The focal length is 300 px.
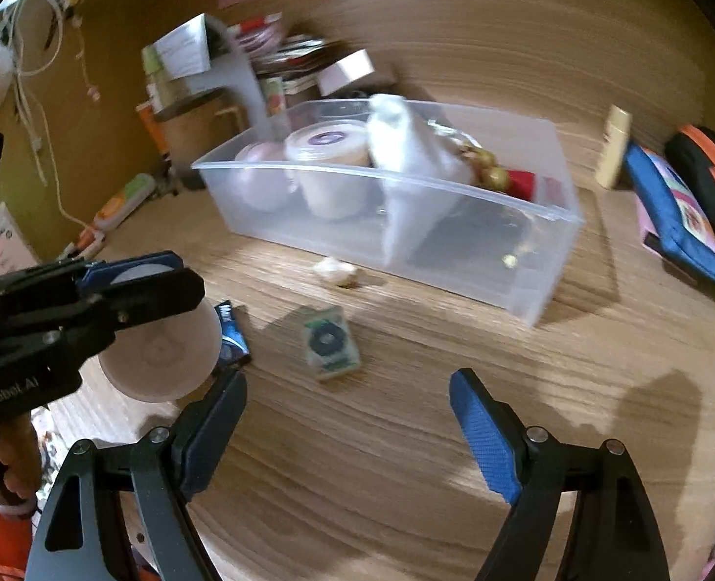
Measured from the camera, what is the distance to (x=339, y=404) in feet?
0.468

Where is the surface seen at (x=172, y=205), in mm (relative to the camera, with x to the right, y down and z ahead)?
(-233, -108, 321)

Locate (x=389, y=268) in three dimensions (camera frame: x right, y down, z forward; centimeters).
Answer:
(2.1, -1.4, 19.2)

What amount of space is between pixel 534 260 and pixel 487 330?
0.051 m

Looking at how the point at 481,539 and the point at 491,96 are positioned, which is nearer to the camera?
the point at 481,539

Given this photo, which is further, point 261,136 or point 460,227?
point 261,136

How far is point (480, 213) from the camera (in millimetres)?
127

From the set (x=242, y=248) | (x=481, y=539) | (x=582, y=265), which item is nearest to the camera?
(x=481, y=539)

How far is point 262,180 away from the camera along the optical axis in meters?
0.180

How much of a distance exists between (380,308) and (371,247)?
0.123 feet

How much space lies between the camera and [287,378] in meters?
0.155

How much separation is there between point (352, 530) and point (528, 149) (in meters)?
0.299

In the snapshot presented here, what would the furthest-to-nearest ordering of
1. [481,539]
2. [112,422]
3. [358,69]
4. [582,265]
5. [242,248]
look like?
[358,69] > [242,248] > [582,265] > [112,422] > [481,539]

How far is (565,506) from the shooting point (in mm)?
88

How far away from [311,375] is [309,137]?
0.579ft

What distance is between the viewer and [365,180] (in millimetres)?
145

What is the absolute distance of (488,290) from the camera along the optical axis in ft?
0.530

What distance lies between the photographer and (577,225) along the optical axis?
10.1 centimetres

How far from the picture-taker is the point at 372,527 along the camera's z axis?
0.100m

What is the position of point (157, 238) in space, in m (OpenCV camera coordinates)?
(-0.215, -0.058, 0.273)

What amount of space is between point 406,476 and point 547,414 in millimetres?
78

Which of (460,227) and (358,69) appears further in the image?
(358,69)

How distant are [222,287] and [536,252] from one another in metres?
0.203
